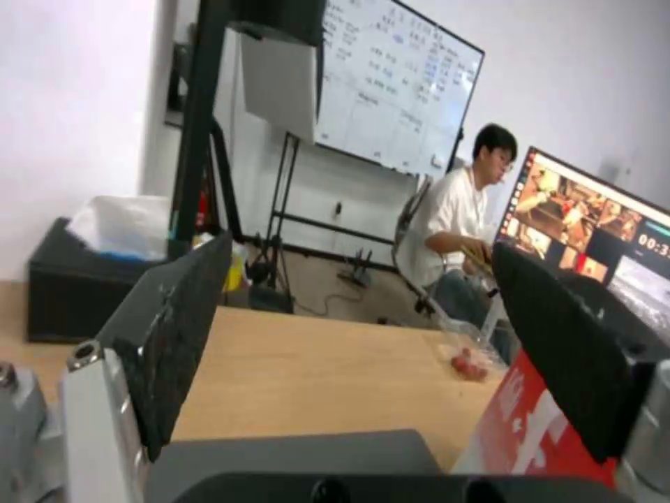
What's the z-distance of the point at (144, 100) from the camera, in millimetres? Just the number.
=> 530
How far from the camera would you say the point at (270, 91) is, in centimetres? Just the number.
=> 173.0
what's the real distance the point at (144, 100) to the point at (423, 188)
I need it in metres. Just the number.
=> 2.035
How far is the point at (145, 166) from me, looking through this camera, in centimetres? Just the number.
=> 61.4
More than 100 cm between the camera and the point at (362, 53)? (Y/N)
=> Y
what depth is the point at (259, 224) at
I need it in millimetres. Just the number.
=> 2967
